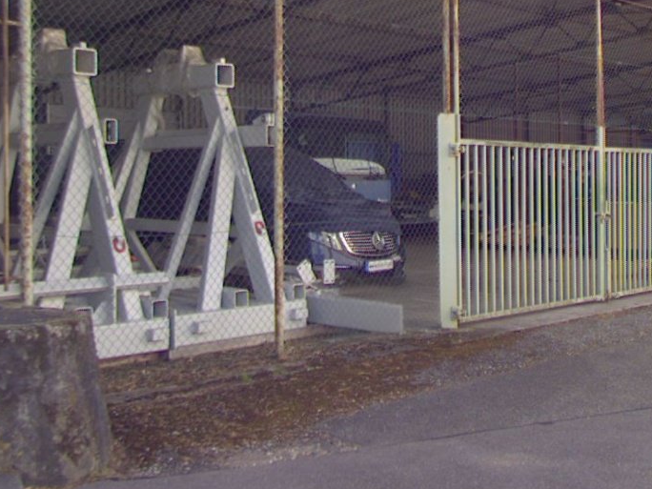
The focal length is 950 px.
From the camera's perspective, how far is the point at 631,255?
11.6 metres

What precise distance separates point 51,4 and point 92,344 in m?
12.0

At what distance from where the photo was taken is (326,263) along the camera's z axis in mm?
9391

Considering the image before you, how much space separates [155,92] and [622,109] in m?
32.0

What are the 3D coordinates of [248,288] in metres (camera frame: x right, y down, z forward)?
(-0.67, 0.36, 8.32)

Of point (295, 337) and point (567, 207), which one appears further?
point (567, 207)

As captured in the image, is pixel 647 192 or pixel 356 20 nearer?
pixel 647 192

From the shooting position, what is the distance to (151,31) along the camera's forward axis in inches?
690

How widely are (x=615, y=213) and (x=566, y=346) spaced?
3.31 meters

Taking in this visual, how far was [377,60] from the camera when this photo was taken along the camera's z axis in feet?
78.0

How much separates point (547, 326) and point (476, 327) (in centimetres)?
73

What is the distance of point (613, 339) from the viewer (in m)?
8.93

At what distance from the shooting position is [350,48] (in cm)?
2303

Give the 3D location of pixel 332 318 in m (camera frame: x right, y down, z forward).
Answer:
(0.07, 0.65, 8.78)

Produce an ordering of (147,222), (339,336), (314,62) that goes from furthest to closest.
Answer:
(314,62) > (147,222) > (339,336)

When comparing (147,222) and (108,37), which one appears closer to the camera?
(147,222)

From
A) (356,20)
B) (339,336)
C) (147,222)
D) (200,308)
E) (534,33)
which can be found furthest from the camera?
(534,33)

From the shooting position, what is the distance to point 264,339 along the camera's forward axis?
8.39 meters

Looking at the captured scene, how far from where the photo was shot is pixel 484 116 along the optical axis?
3068 cm

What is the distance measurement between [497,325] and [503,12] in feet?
41.0

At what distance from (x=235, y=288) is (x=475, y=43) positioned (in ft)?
52.7

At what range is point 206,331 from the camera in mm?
8006

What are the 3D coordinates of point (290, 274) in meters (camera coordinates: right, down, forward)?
(-0.34, 0.27, 9.16)
